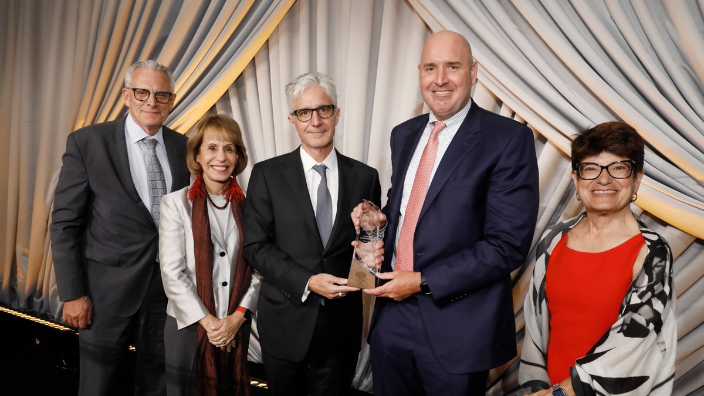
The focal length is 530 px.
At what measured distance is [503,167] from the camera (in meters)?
1.87

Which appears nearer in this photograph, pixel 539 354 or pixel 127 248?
pixel 539 354

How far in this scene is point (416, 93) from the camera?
2965 mm

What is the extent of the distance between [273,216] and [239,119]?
1.62m

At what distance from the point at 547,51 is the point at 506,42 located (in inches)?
8.0

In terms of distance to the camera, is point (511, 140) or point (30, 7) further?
point (30, 7)

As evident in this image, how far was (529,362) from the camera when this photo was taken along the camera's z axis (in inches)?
75.5

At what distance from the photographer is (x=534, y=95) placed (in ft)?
8.63

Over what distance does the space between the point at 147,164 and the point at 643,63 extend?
2.40m

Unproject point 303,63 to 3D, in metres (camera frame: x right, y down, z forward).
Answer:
(-0.30, -0.83, 3.30)

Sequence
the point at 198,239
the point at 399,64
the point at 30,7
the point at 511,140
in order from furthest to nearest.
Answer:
1. the point at 30,7
2. the point at 399,64
3. the point at 198,239
4. the point at 511,140

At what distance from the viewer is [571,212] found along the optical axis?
105 inches

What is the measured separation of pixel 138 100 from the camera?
265cm

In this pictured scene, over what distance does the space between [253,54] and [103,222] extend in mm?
1430

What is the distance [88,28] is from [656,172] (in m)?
3.99

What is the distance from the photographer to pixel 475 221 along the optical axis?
1915 mm

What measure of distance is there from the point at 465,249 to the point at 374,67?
161 centimetres

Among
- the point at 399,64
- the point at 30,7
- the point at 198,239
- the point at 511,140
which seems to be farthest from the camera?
the point at 30,7

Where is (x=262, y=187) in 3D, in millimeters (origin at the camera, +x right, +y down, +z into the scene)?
(-379, -45, 2256)

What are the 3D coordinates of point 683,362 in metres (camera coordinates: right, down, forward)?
(1.54, 0.76, 2.47)

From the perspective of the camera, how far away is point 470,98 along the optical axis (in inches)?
81.3

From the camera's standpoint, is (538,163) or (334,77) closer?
(538,163)

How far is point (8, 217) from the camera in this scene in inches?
180
